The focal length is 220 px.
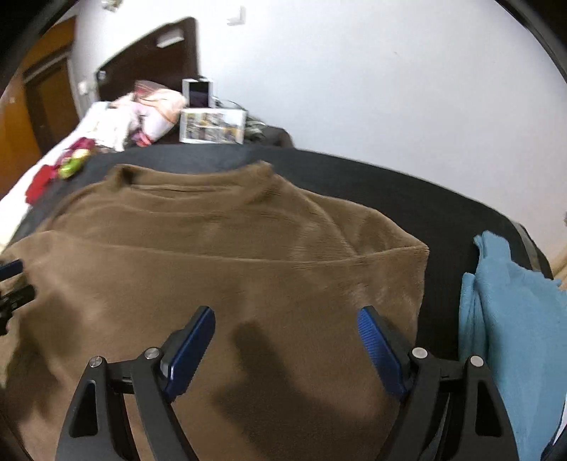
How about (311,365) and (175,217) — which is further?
(175,217)

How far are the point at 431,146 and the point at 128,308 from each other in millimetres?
864

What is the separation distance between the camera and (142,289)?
14.6 centimetres

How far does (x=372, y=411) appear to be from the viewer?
0.321 feet

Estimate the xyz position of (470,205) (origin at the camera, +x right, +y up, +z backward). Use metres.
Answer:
(0.305, 0.074, -0.262)

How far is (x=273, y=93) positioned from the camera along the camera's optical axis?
722 millimetres

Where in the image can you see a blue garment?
(510, 319)

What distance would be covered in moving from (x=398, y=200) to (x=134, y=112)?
1435mm

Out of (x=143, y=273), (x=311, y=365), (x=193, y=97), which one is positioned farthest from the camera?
(x=193, y=97)

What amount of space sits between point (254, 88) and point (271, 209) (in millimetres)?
844

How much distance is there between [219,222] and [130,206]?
0.405 feet

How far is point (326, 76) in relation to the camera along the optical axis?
0.584m

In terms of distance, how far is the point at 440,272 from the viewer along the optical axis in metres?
0.185

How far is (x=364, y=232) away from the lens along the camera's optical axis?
175mm

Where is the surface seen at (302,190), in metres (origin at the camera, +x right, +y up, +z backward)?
(0.015, 0.057, -0.208)

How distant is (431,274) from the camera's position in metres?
0.183

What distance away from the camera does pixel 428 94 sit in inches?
17.92

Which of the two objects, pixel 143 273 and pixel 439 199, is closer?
pixel 143 273
